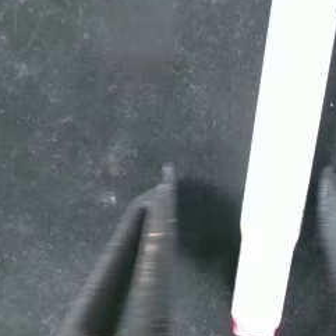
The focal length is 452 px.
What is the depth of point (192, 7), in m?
0.119
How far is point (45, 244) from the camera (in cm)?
13.5
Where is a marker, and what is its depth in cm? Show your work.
Pixel: (280, 143)
Edges: (252, 143), (314, 152)
Size in pixels = √((314 - 252)² + (152 - 143)²) = 63 px
Real size ≈ 1.7 cm
Distance from the camera = focal length × real size / size in pixels = 452 × 1.7 / 63 = 12.2 cm
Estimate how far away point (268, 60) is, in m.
0.119
